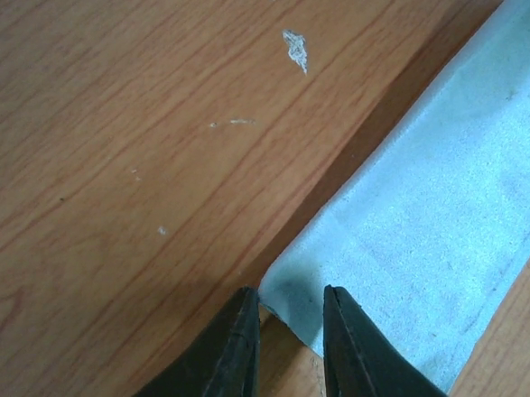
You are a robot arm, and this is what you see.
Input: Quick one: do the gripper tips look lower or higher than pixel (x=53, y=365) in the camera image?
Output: higher
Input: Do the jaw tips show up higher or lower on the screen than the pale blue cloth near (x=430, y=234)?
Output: lower
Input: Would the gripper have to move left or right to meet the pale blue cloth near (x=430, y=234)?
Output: right
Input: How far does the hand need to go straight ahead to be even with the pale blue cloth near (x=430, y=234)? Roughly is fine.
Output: roughly 2 cm
